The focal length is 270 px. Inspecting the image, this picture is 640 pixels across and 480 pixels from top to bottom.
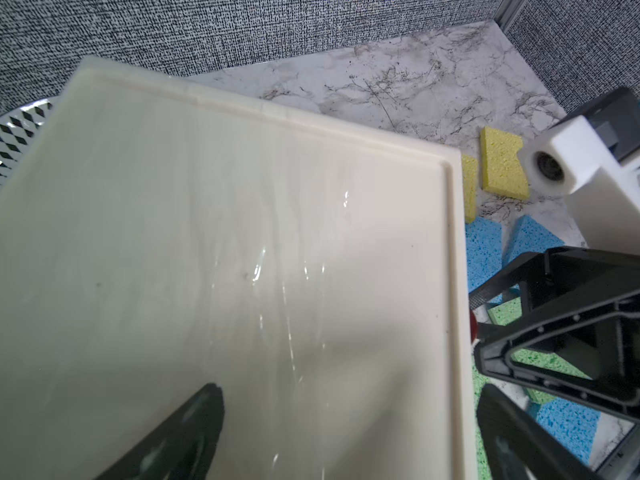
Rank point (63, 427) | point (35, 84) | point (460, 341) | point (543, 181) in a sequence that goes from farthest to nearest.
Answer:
1. point (35, 84)
2. point (543, 181)
3. point (460, 341)
4. point (63, 427)

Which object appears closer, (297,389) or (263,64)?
(297,389)

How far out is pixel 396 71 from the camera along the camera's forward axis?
0.47m

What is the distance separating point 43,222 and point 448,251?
0.17 metres

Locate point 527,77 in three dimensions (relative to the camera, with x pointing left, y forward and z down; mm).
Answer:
(-434, 527, -318)

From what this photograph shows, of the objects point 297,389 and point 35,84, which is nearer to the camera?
point 297,389

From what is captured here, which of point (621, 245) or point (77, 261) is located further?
point (621, 245)

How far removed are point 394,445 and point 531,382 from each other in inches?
2.91

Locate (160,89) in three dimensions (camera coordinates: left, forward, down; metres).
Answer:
(0.074, 0.135, -0.066)

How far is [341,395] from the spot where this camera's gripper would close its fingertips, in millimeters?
8

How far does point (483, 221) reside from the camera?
1.258 ft

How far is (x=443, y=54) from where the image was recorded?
0.51m

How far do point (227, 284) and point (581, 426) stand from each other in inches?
17.80

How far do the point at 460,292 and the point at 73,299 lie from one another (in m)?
0.15

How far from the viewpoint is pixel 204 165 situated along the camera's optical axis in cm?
12.6

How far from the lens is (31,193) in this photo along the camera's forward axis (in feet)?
0.36

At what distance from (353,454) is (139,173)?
0.439 ft

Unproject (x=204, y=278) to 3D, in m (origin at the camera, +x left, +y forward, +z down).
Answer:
(0.044, 0.110, 0.014)

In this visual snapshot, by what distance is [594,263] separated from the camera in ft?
0.40

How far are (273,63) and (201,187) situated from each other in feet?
1.32

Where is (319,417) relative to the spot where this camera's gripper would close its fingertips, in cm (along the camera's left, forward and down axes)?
(0.9, 0.3, 0.9)

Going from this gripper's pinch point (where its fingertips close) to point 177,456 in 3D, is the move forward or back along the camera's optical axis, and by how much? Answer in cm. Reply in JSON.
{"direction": "back", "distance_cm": 1.9}

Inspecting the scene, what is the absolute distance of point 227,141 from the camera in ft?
0.43

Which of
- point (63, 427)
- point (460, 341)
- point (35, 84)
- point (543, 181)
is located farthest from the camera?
point (35, 84)

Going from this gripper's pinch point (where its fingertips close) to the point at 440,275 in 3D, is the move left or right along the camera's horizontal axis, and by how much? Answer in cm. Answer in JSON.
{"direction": "right", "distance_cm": 4.9}

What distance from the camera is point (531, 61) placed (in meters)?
0.59

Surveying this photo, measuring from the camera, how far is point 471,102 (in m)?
0.48
